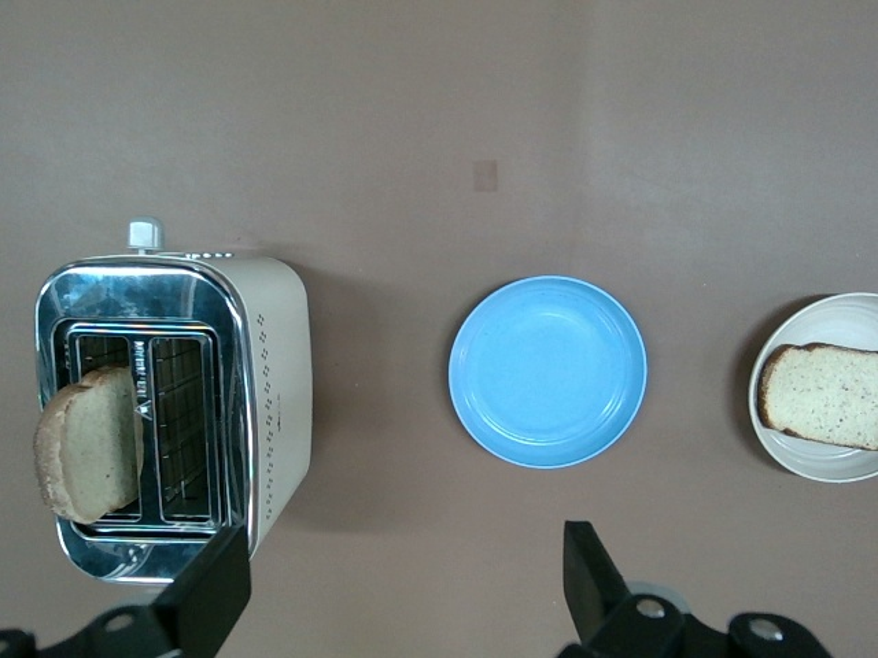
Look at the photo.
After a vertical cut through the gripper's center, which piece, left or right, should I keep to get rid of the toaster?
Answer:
Right.
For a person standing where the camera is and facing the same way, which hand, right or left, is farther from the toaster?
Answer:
Right.
